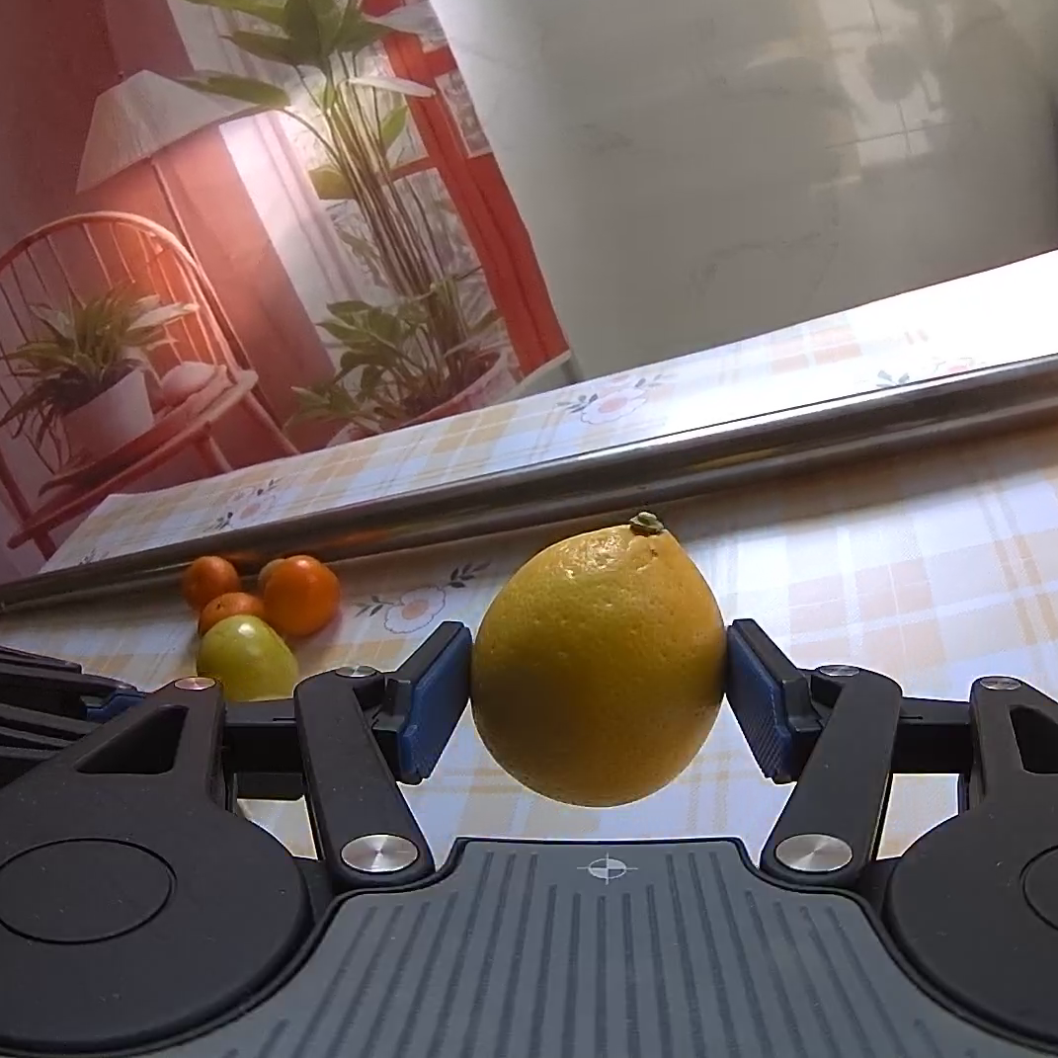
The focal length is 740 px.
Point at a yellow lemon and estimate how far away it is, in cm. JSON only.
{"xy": [602, 649], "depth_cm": 12.0}
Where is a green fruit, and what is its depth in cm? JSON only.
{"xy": [245, 654], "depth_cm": 26.6}
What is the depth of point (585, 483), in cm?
31.5
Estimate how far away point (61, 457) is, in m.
0.84
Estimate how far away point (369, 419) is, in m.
1.11
